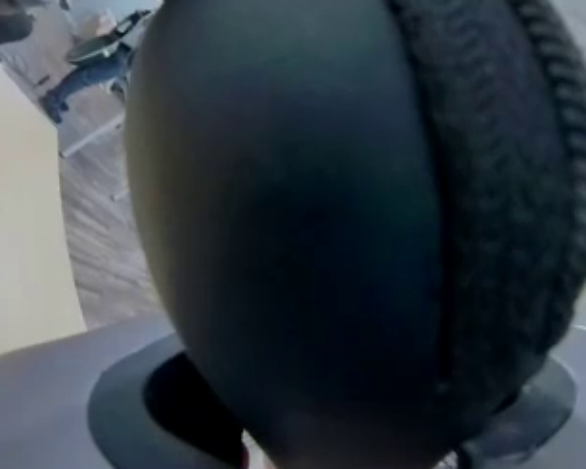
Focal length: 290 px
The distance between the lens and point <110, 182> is 269cm.
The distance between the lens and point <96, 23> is 312cm.
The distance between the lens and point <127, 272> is 214cm.
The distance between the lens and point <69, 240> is 165cm.
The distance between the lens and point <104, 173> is 266cm.
